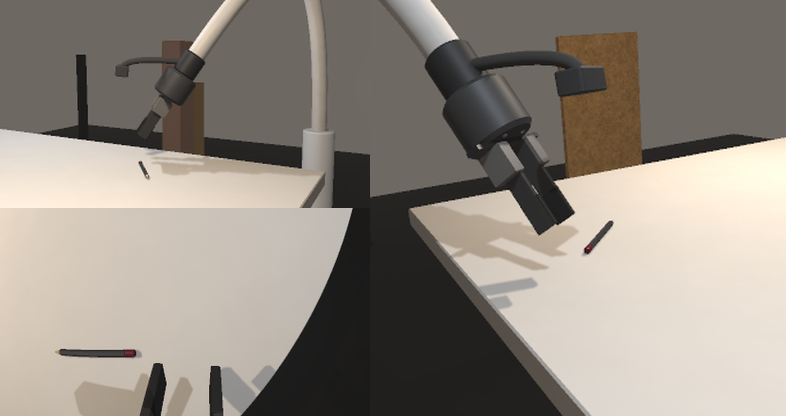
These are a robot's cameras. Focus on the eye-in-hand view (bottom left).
### Does reaching the pencil at (97, 353) mean moving the hand left or right?
Left.

### gripper pushed 0.051 m where it points... still short of the pencil at (97, 353)? Yes or no?
no

